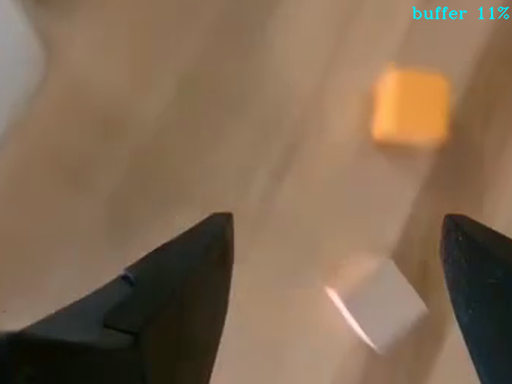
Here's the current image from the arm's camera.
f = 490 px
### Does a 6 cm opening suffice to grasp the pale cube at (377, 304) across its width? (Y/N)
Y

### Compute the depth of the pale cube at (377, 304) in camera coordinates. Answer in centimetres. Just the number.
21.0

